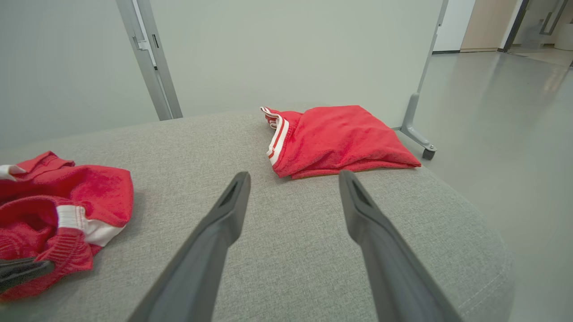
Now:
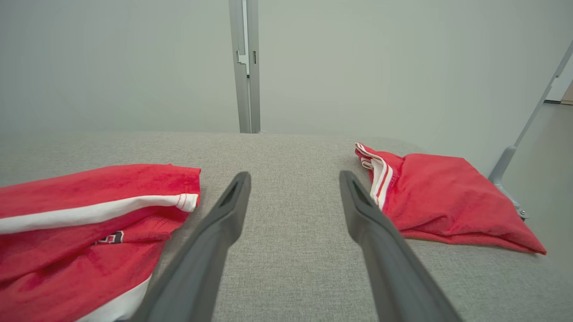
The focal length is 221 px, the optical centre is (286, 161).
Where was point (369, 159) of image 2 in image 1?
[275, 120]
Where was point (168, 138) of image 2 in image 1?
[67, 141]
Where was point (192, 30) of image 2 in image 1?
[76, 20]
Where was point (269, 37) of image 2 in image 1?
[167, 17]
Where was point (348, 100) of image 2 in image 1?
[265, 73]
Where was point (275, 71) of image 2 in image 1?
[183, 53]
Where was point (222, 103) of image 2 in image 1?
[133, 96]
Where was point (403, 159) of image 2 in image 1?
[303, 114]
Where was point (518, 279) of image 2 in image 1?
[397, 188]
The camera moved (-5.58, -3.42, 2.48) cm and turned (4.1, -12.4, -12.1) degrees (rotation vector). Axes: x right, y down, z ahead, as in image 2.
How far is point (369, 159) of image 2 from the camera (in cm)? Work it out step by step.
In image 1: (275, 120)
Lens distortion: small
Without the rotation = (275, 120) rotated by (-4.1, 12.4, 12.1) degrees = (330, 139)
Parallax in x = 330 - 369 = -39 px
Pixels from centre = 330 - 286 = 44 px
Depth = (focal length * move right - pixels from centre * move ahead) / parallax = (221 * (-5.58) - 44 * 2.48) / (-39) = (-1233.18 - 109.12) / (-39) = -1342.3 / (-39) = 34.4 cm
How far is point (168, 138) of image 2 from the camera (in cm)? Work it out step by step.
In image 1: (67, 141)
Lens distortion: too large to triangulate
Estimated depth ~ 43.2 cm
